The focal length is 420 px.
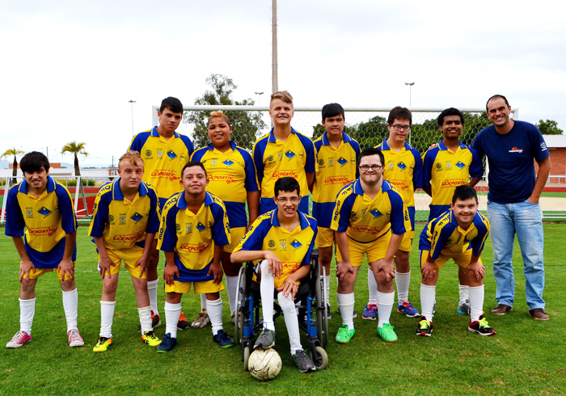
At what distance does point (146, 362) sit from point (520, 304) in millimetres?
3620

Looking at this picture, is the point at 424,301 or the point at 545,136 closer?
the point at 424,301

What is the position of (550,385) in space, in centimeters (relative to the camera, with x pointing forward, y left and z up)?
(251, -161, -113)

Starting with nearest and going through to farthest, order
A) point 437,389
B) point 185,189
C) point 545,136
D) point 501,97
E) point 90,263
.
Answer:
point 437,389, point 185,189, point 501,97, point 90,263, point 545,136

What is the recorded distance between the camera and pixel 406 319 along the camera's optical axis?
12.8 feet

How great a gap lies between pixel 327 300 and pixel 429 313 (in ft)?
2.87

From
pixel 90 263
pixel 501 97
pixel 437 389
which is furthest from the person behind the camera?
pixel 90 263

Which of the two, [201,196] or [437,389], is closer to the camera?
[437,389]

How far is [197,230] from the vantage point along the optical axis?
3234 mm

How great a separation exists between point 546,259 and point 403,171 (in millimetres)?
3815

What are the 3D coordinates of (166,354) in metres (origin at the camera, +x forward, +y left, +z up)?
(3.11, 0.87, -1.17)

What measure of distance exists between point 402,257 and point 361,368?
1.42 metres

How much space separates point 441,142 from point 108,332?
3.39 metres

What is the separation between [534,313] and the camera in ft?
12.4

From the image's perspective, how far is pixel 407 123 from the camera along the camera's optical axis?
379cm

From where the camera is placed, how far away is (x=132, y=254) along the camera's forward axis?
11.2 ft

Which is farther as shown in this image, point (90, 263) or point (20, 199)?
point (90, 263)

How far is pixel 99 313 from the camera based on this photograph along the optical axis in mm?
4074

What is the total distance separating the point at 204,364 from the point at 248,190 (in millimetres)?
1454

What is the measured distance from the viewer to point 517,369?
2736mm

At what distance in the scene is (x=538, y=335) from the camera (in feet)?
11.0

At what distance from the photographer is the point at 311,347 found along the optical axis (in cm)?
285

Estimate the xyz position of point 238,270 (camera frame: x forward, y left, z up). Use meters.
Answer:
(3.68, 0.40, -0.64)
